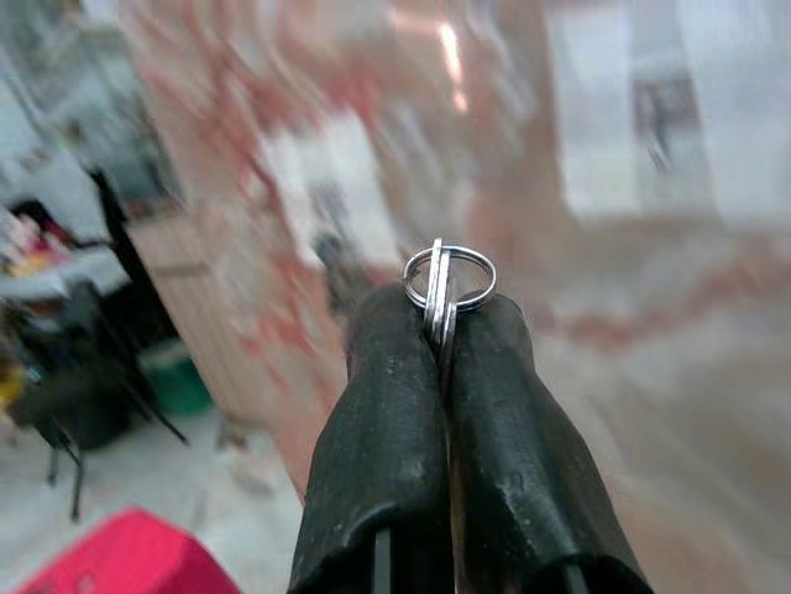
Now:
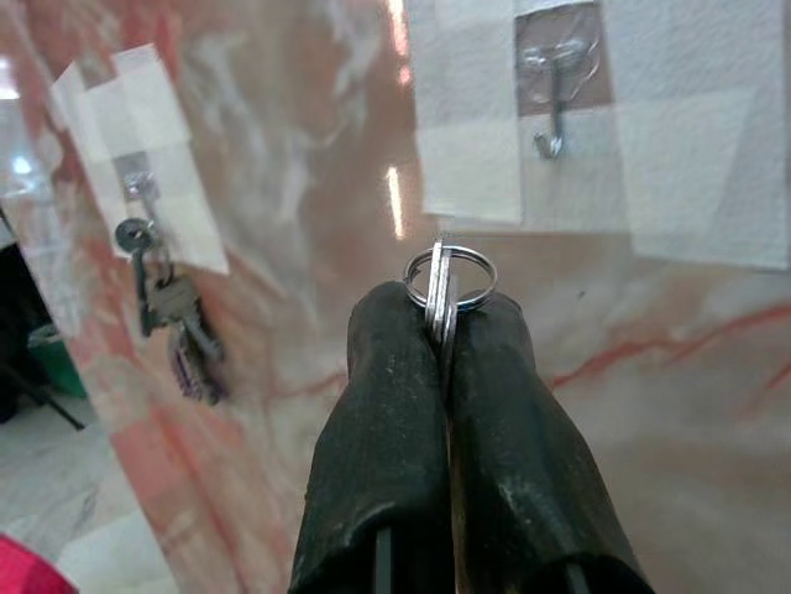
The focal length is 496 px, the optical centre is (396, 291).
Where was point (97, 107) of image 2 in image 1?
[302, 155]
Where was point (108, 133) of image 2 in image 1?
[309, 173]
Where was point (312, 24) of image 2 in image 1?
[487, 93]
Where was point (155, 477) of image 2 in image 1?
[309, 451]
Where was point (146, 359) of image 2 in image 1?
[316, 347]
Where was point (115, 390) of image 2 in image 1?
[281, 377]
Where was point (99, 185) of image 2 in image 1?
[294, 212]
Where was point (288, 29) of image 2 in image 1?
[469, 97]
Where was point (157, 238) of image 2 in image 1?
[344, 248]
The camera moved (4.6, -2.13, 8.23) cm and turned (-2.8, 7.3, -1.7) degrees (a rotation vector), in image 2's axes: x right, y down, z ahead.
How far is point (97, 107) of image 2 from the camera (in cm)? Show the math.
Match in image 1: (302, 155)
Lens distortion: small
Corrected for the turn = (302, 155) rotated by (2.8, -7.3, 1.7) degrees = (237, 120)
Parallax in x = 237 − 97 = 140 px
Pixels from centre = 237 − 396 = -159 px
Depth = (focal length × move right − pixels from centre × move ahead) ÷ parallax = (496 × 4.6 − (-159) × 8.23) ÷ 140 = (2281.6 − (-1308.57)) ÷ 140 = 3590.17 ÷ 140 = 25.6 cm
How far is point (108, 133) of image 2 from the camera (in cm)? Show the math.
Match in image 1: (309, 173)
Lens distortion: small
Corrected for the turn = (309, 173) rotated by (2.8, -7.3, 1.7) degrees = (244, 139)
Parallax in x = 244 − 108 = 136 px
Pixels from centre = 244 − 396 = -152 px
Depth = (focal length × move right − pixels from centre × move ahead) ÷ parallax = (496 × 4.6 − (-152) × 8.23) ÷ 136 = (2281.6 − (-1250.96)) ÷ 136 = 3532.56 ÷ 136 = 26.0 cm
